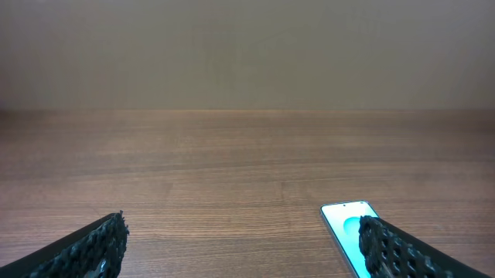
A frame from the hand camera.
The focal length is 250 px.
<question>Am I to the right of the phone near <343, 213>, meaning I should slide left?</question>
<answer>No.</answer>
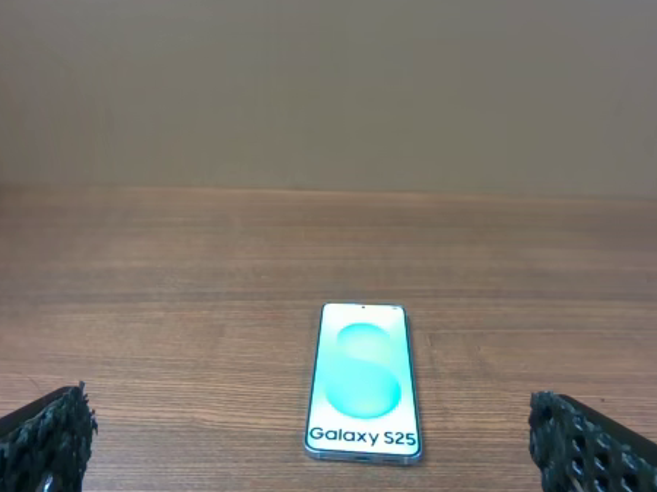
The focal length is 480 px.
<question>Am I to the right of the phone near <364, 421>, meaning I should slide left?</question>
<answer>No.</answer>
